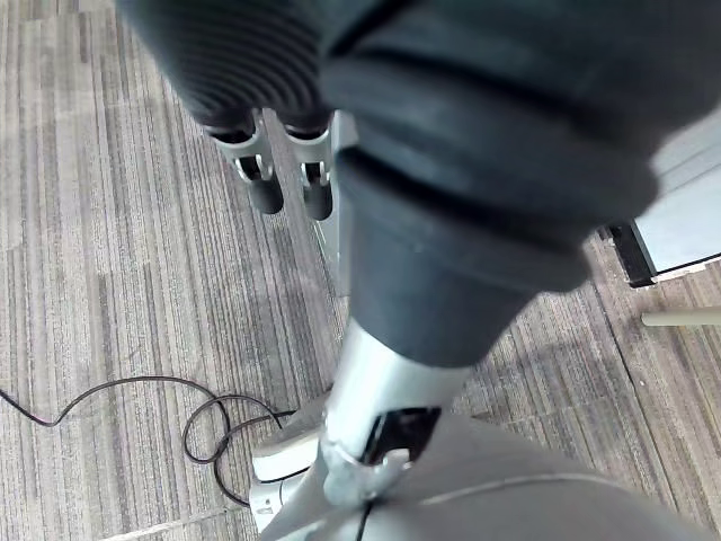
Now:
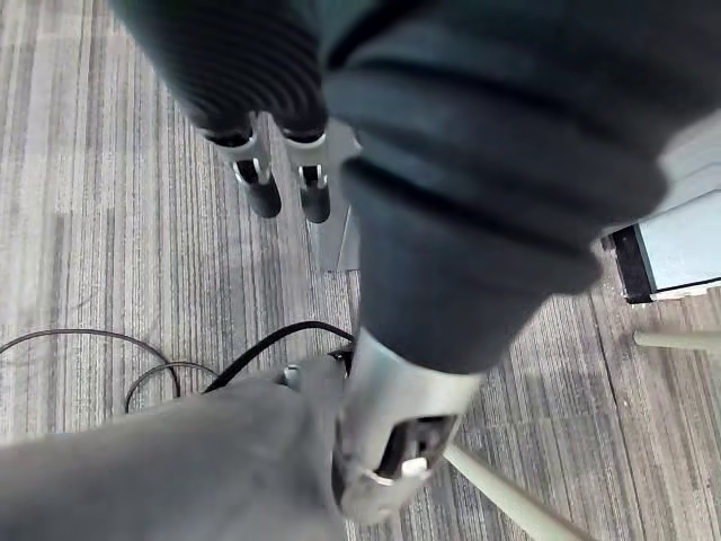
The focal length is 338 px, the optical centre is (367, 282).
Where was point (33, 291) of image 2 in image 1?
[87, 348]
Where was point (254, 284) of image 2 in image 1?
[282, 316]
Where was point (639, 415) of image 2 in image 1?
[656, 392]
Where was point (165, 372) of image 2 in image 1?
[214, 406]
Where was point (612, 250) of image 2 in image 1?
[609, 239]
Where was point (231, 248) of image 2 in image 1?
[257, 285]
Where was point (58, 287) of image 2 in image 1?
[108, 342]
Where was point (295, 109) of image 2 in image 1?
on the gripper
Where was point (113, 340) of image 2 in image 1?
[164, 384]
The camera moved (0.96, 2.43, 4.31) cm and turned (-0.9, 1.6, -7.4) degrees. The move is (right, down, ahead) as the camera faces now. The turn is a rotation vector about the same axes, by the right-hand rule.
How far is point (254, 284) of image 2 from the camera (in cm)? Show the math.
Match in image 1: (282, 316)
Lens distortion: small
Without the rotation = (282, 316) rotated by (0.9, -1.6, 7.4) degrees = (269, 299)
Parallax in x = 269 - 254 = 15 px
Pixels from centre = 269 - 367 = -98 px
Depth = (focal length · move right - pixels from centre · move ahead) / parallax = (338 · 0.96 - (-98) · 4.31) / 15 = (324.48 - (-422.38)) / 15 = 746.86 / 15 = 49.8 cm
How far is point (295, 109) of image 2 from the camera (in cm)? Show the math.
Match in image 1: it moves with the camera, so can't triangulate
Estimated depth ≈ 7.9 cm
